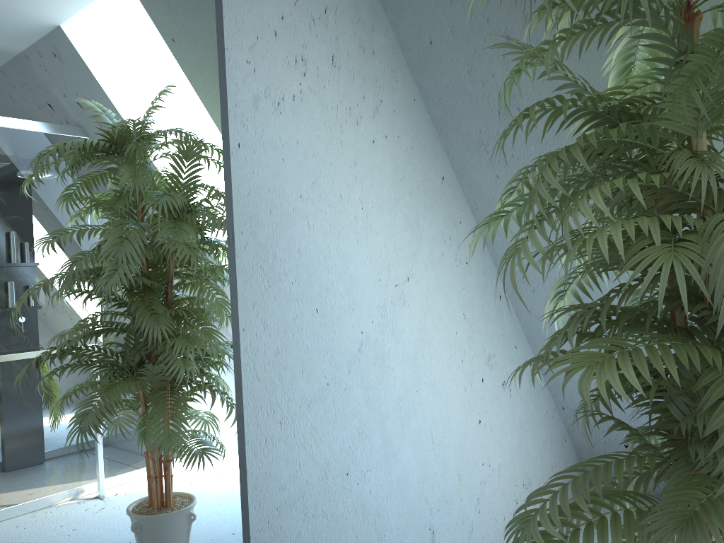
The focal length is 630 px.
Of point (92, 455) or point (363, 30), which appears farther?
point (363, 30)

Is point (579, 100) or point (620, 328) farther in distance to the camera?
point (579, 100)

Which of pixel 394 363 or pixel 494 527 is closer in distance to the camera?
pixel 394 363

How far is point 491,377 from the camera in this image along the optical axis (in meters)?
2.61

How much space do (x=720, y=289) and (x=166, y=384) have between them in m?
1.18

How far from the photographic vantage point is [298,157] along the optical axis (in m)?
1.83

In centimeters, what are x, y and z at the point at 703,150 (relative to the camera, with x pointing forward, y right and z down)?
(113, 62, -22)

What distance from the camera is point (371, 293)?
206 centimetres

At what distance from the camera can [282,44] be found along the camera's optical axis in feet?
5.92

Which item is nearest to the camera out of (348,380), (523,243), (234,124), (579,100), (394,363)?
(523,243)

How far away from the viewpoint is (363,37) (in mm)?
2079

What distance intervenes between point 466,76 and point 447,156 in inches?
13.8

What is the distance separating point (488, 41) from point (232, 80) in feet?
2.89

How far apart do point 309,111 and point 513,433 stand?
167 cm

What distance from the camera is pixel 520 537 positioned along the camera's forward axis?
1.07 meters

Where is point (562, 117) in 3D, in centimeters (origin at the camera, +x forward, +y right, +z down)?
(208, 67, -51)

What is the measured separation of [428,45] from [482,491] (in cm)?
172

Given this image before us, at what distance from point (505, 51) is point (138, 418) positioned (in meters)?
1.56

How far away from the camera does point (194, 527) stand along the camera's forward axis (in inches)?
60.7

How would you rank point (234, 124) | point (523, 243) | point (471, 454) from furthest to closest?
point (471, 454)
point (234, 124)
point (523, 243)

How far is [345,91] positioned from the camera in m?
2.00

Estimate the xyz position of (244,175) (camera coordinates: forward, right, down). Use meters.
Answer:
(1.68, -0.31, -0.26)

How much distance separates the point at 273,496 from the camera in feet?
5.61
